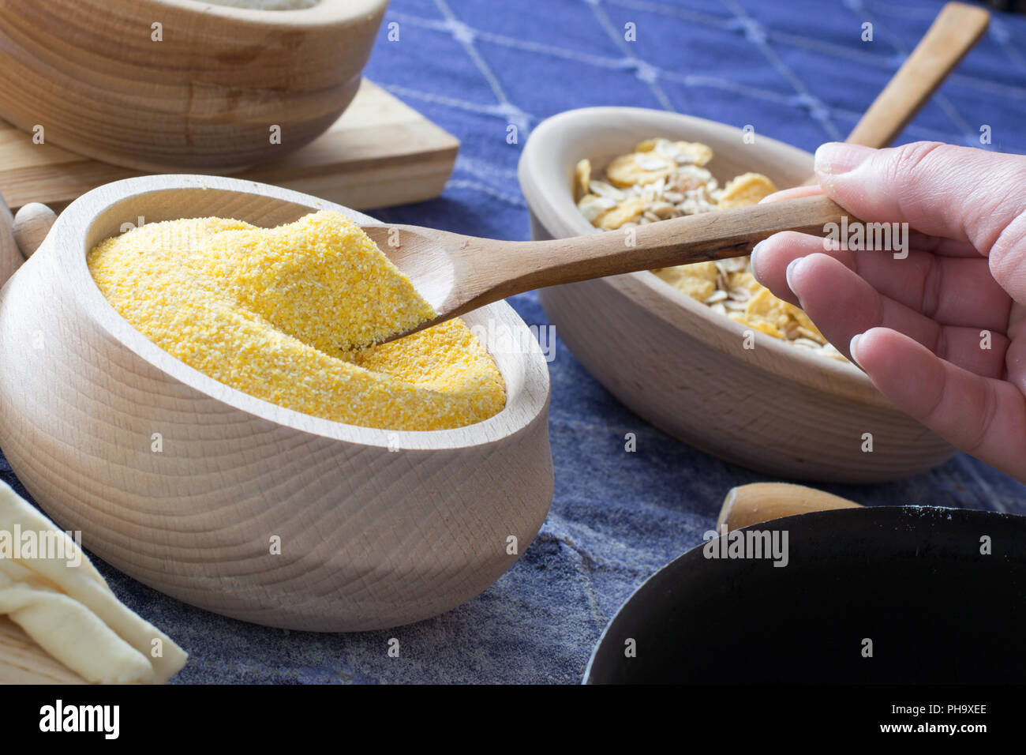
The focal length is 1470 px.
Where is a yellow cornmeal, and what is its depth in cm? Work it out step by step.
Location: (297, 320)
Edges: (95, 249), (503, 393)
Span in pixels = sqrt((503 - 95)^2 + (393 - 249)^2) = 433 px
Real span: about 12.0 cm
Distance from the camera = focal length * real span / span in pixels = 1470 * 12.0 / 433 = 40.7 cm
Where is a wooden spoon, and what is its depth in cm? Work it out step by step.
Location: (581, 258)
Edges: (409, 274), (844, 212)
Span in pixels = sqrt((844 - 409)^2 + (274 - 212)^2) = 439 px
Real span: about 13.1 cm
Distance from the camera = focal length * real span / span in pixels = 1470 * 13.1 / 439 = 43.9 cm
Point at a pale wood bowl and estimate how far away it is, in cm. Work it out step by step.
Location: (704, 342)
Edges: (532, 133), (851, 481)
Span in pixels = sqrt((851 - 532)^2 + (481 - 133)^2) = 472 px
Real span: about 15.9 cm
Distance from the camera = focal length * real span / span in pixels = 1470 * 15.9 / 472 = 49.5 cm
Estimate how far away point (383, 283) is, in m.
0.419
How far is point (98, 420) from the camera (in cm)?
36.7
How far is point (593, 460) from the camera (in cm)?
50.0
